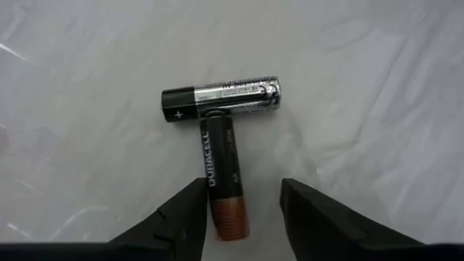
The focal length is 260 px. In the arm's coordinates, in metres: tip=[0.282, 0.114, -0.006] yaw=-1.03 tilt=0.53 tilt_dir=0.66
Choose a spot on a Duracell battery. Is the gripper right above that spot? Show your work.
Duracell battery: pixel (228, 212)
Going straight down, the gripper lands at: (242, 189)
Gap right in the picture: about -0.005 m
Gap up in the picture: about -0.009 m
Picture right, in the arm's axes = (cos(yaw), sin(yaw)) = (cos(-1.03), sin(-1.03)) = (0.515, -0.857)
Picture up, in the arm's axes = (-sin(yaw), cos(yaw)) = (0.857, 0.515)
Move = gap right * picture right + gap up * picture up = -0.005 * (0.515, -0.857) + (-0.009) * (0.857, 0.515) = (-0.010, 0.000) m
Goal = tip + move = (0.282, 0.114) + (-0.010, 0.000) = (0.272, 0.114) m
Length of the move = sqrt((-0.010)^2 + 0.000^2) = 0.010 m
Lined up (within 0.02 m)? 0.010 < 0.02, so yes
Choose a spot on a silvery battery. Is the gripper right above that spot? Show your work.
Silvery battery: pixel (250, 95)
Going straight down, the gripper lands at: (242, 189)
Gap right in the picture: about 0.004 m
Gap up in the picture: about 0.037 m
Picture right, in the arm's axes = (cos(yaw), sin(yaw)) = (cos(-1.03), sin(-1.03)) = (0.515, -0.857)
Picture up, in the arm's axes = (-sin(yaw), cos(yaw)) = (0.857, 0.515)
Move = gap right * picture right + gap up * picture up = 0.004 * (0.515, -0.857) + 0.037 * (0.857, 0.515) = (0.034, 0.016) m
Goal = tip + move = (0.282, 0.114) + (0.034, 0.016) = (0.316, 0.130) m
Length of the move = sqrt(0.034^2 + 0.016^2) = 0.038 m
Lined up (within 0.02 m)? 0.038 >= 0.02, so no
